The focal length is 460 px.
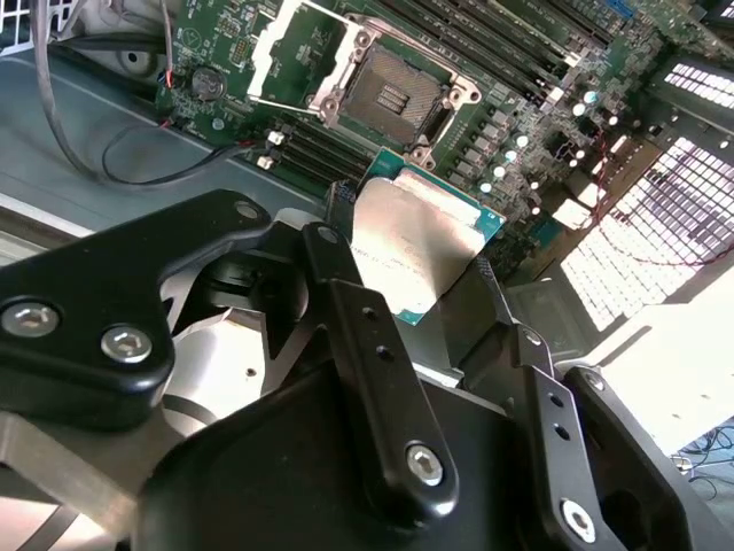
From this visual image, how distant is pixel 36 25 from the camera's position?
211 mm

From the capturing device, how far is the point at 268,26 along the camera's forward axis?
0.240 meters

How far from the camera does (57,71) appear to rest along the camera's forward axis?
0.991 ft

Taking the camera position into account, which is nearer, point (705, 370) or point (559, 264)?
point (559, 264)

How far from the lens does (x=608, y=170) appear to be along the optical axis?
316 millimetres

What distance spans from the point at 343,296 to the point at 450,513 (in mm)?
43

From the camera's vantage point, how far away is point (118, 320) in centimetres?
6.7

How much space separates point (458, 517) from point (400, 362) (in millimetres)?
26

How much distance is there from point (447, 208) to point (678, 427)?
536 millimetres

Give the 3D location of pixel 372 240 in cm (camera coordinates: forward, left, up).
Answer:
(15.6, -0.2, 1.1)

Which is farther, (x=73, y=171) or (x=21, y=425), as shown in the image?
(x=73, y=171)

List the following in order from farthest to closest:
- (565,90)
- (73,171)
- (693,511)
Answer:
(565,90), (73,171), (693,511)

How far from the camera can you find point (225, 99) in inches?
12.21

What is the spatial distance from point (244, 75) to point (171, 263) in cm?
25.9

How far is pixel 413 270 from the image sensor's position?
0.159 meters

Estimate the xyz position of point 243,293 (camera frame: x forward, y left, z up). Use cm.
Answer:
(11.0, 3.0, -0.5)

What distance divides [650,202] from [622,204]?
0.85 inches

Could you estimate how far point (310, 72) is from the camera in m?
0.299

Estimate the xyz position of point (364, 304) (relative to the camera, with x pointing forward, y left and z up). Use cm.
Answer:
(9.1, 0.0, -0.6)

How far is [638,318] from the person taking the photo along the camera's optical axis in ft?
0.796

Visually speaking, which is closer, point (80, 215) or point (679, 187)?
point (80, 215)

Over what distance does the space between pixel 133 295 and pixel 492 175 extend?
30.3 cm

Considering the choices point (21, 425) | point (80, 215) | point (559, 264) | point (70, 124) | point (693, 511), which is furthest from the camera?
point (559, 264)
